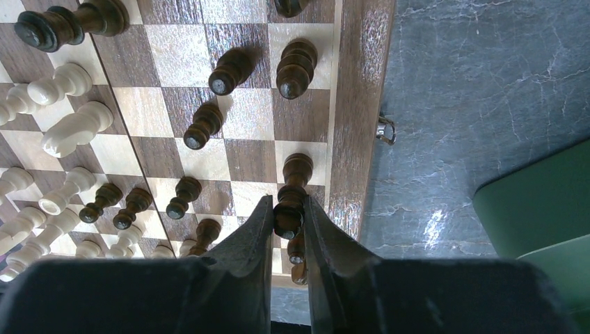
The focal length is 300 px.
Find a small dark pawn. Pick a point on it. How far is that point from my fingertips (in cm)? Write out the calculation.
Where the fingertips would meet: pixel (289, 203), depth ≈ 14.9 cm
Small dark pawn: pixel (189, 188), depth ≈ 18.7 cm
Forward = object depth - fingertip depth = 18.7 - 14.9 = 3.8 cm
Right of the fingertips ≈ -6.3 cm
Down from the fingertips ≈ -0.5 cm
Distance = √(forward² + right² + down²) = √(3.8² + (-6.3)² + (-0.5)²) = 7.4 cm
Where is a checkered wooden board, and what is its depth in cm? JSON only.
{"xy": [158, 59], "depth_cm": 15.0}
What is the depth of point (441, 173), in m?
0.20
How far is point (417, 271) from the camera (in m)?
0.03
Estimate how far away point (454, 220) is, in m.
0.22
